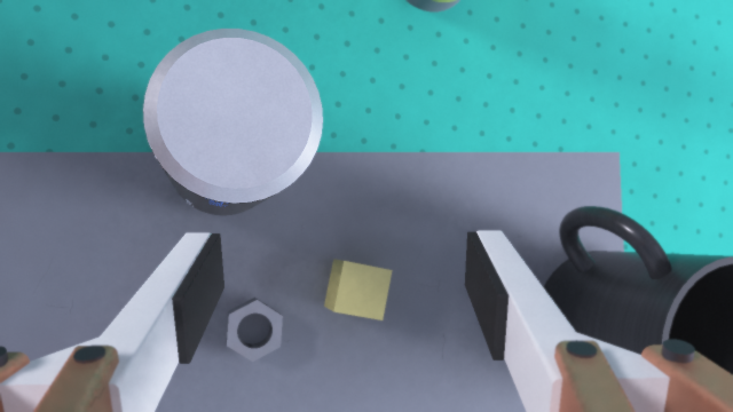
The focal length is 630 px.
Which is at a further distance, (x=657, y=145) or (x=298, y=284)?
(x=657, y=145)

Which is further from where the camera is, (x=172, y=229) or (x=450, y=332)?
(x=450, y=332)

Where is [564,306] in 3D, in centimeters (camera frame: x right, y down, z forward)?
(10.4, 5.3, 33.0)

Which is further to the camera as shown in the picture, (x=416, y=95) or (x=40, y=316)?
(x=416, y=95)

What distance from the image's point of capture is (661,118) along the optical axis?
382mm

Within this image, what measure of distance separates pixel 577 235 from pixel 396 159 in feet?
0.34

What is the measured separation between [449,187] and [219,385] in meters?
0.16

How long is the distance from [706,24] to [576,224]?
0.607ft

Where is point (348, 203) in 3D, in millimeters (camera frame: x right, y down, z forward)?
(-9, -2, 331)

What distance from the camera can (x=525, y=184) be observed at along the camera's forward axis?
1.171ft

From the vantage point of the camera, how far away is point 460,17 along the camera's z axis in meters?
0.35

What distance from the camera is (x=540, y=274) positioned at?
0.36 metres

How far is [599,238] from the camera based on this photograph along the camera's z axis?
0.37m

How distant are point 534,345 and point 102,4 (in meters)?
0.28

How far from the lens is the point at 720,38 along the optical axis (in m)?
0.40

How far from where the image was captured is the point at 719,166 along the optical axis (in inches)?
15.41

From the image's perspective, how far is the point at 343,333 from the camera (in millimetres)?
327
